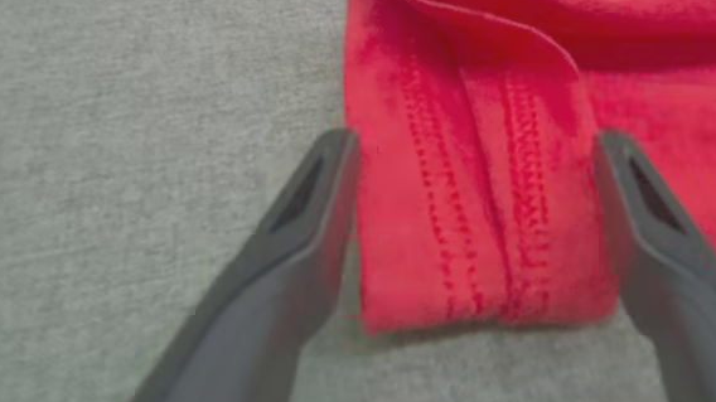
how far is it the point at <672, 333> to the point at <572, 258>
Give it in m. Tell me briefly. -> They're about 0.036 meters apart.
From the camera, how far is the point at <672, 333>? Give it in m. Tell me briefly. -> Its depth is about 0.070 meters.
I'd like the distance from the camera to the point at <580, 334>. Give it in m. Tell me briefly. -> Estimated at 0.105 meters.
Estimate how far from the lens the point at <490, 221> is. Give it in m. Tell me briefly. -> Looks like 0.113 meters.
